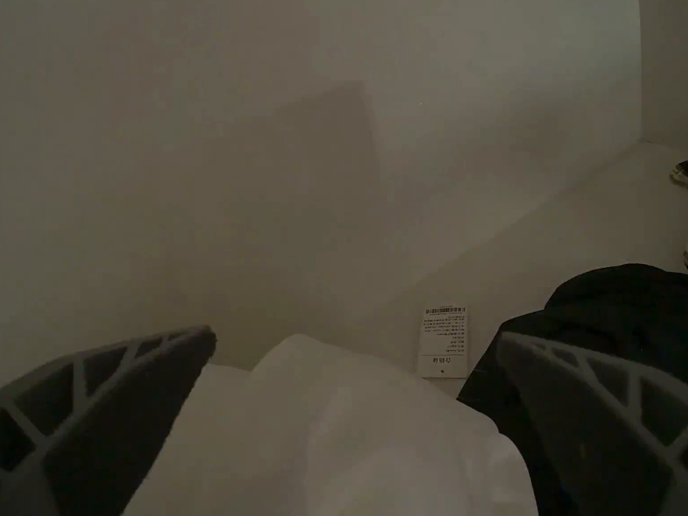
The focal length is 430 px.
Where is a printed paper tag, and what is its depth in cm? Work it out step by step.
Location: (446, 341)
Opposite edges: (418, 343), (468, 342)
Span in pixels = √((468 - 418)² + (343 - 342)²) = 50 px
Actual span ≈ 5.2 cm
Depth = focal length · actual span / span in pixels = 430 · 5.2 / 50 = 44.7 cm
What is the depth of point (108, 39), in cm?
30.9
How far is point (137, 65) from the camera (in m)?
0.32
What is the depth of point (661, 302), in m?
0.36
